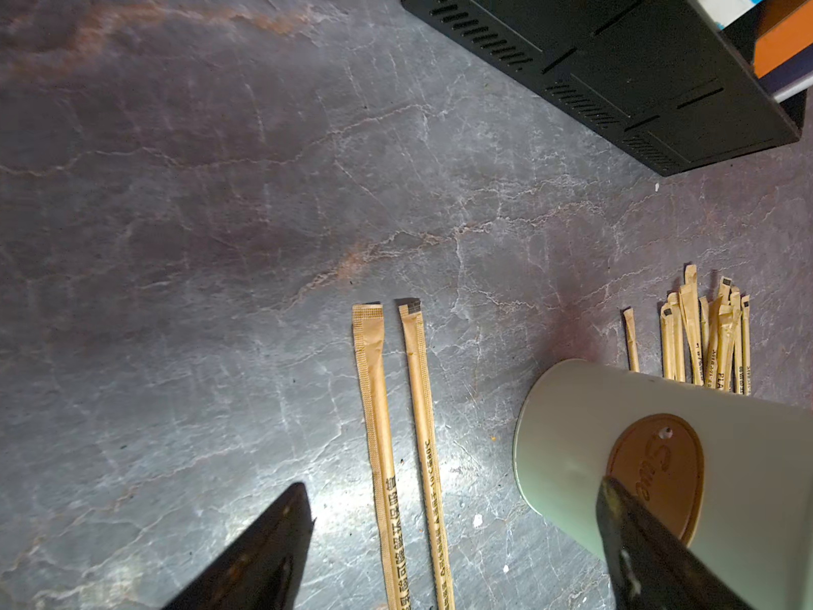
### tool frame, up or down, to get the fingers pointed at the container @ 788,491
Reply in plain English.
Shift down.

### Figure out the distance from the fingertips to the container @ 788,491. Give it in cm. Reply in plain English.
About 12.0 cm straight-line.

